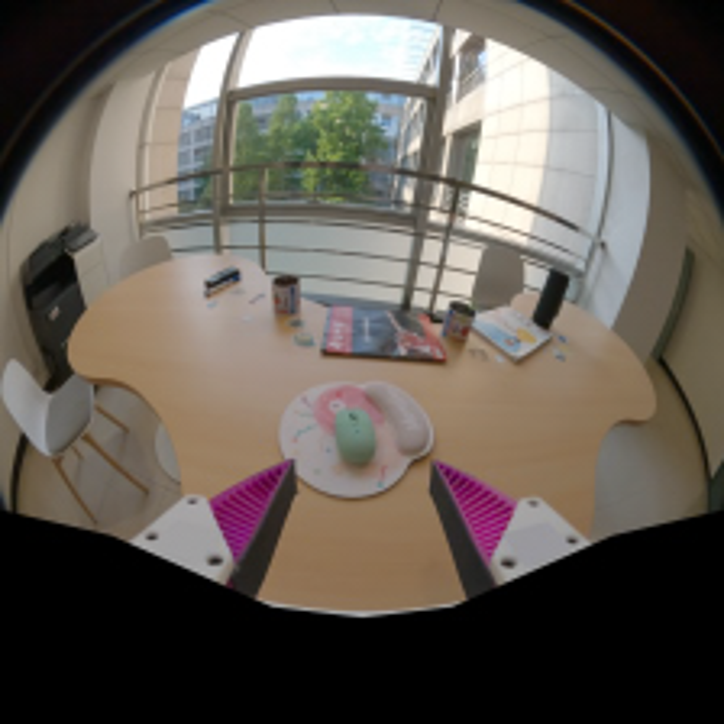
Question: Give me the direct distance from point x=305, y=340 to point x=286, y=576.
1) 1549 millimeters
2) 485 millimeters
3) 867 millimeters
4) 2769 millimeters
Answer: 2) 485 millimeters

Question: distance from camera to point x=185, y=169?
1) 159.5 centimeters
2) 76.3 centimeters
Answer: 1) 159.5 centimeters

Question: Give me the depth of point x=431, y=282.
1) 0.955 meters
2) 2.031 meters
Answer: 2) 2.031 meters

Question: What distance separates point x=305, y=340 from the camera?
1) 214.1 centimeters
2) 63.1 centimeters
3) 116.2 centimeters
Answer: 2) 63.1 centimeters

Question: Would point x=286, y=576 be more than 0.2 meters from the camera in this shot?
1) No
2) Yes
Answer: 2) Yes

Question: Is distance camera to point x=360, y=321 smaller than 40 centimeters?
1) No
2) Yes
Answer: 1) No

